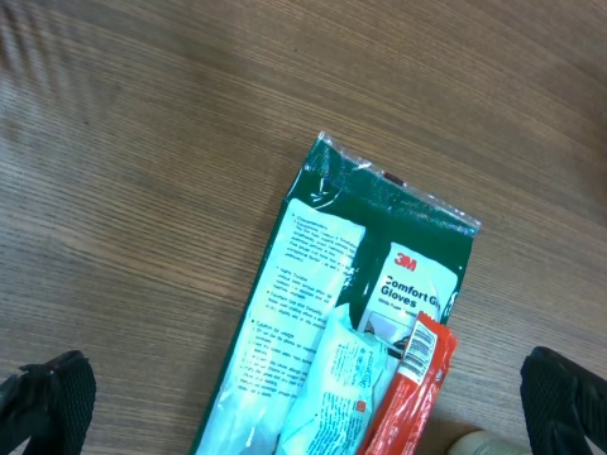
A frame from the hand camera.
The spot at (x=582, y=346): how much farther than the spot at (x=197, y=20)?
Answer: 6.4 centimeters
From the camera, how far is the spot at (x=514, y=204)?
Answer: 32.3 centimeters
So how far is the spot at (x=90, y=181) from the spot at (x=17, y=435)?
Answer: 18.5 centimeters
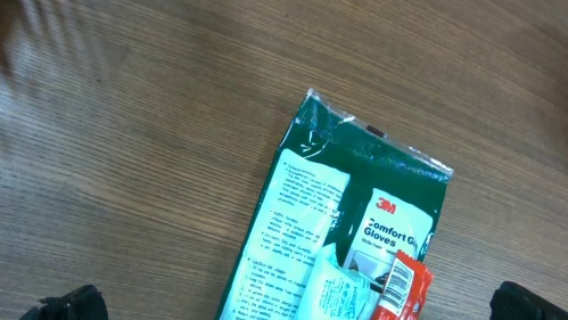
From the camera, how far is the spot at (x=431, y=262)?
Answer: 28.5 centimeters
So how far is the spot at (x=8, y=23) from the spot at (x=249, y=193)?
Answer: 17.7 centimeters
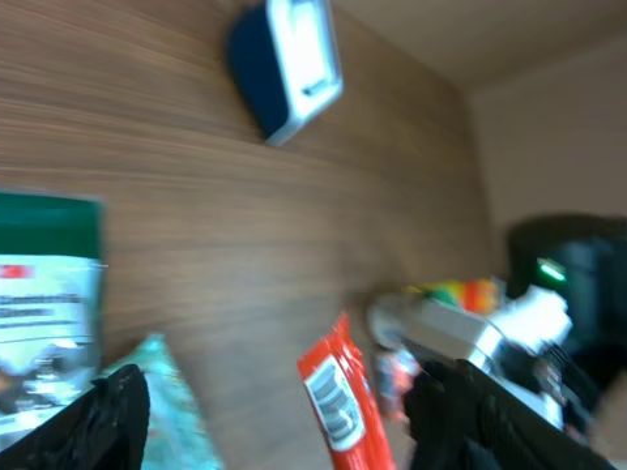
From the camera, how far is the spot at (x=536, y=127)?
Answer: 91.0 centimeters
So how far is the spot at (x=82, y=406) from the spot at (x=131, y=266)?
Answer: 24.0 centimeters
